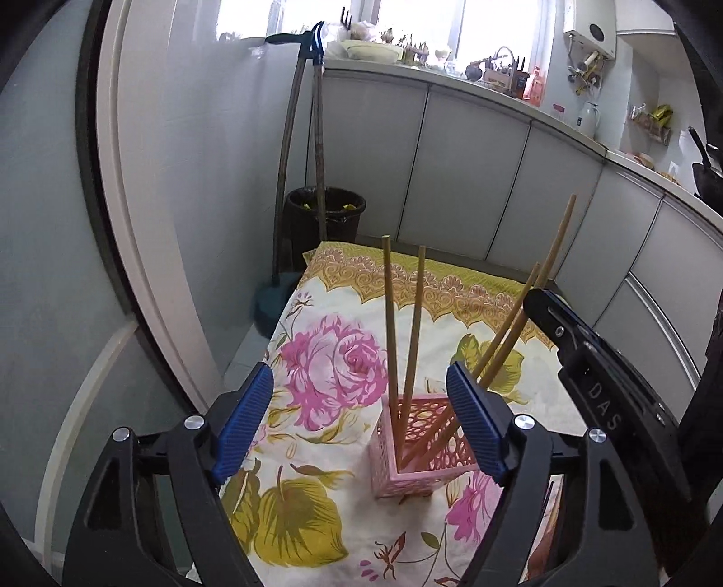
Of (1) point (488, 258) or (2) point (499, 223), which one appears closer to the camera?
(2) point (499, 223)

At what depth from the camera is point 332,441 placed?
0.275 metres

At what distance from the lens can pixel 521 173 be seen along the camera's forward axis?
2.865 ft

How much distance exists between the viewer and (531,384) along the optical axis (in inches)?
14.48

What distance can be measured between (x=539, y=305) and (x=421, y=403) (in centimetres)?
14.0

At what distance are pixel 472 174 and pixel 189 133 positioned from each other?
0.929 meters

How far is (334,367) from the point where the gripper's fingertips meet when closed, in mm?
231

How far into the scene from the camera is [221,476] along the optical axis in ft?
0.192

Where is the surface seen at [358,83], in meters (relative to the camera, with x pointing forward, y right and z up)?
(0.762, -0.014, 0.738)

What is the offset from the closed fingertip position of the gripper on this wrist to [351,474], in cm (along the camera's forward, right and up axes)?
(11.8, -1.0, -15.2)

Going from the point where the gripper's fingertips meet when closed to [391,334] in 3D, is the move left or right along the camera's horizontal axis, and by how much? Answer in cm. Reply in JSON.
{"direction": "right", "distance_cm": 2.0}

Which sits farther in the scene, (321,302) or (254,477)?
(321,302)

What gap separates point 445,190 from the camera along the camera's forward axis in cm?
97.6

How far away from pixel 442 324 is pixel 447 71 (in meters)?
1.487

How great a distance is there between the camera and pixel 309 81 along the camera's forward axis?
2.427ft

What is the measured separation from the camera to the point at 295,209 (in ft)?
2.622

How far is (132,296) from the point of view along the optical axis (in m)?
0.182

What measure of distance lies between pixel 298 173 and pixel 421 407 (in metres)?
0.934

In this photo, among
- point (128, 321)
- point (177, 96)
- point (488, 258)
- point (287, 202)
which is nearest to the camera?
point (128, 321)

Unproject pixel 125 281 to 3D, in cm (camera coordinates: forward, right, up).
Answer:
(17.1, -19.8, 1.2)

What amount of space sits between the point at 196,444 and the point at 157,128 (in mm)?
242

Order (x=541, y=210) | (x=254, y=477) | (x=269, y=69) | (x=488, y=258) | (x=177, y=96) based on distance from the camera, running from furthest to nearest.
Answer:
(x=488, y=258)
(x=541, y=210)
(x=269, y=69)
(x=177, y=96)
(x=254, y=477)

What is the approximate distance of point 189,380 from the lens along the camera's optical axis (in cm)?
28.8

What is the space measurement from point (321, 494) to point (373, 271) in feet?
1.258

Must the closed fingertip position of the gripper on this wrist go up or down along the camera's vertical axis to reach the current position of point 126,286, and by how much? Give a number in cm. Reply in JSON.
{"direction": "up", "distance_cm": 4.2}

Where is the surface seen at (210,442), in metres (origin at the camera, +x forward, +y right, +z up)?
(0.065, -0.045, -0.043)

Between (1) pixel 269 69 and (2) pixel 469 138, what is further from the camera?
(2) pixel 469 138
